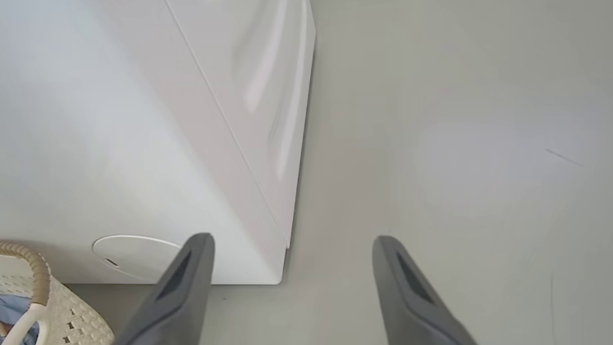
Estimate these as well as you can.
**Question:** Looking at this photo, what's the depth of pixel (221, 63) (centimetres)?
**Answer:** around 26.0 cm

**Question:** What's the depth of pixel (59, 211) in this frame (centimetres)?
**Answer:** around 28.4 cm

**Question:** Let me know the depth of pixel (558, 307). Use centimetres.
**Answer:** around 32.9 cm

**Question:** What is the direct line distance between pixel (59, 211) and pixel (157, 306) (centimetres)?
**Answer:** around 25.6 cm

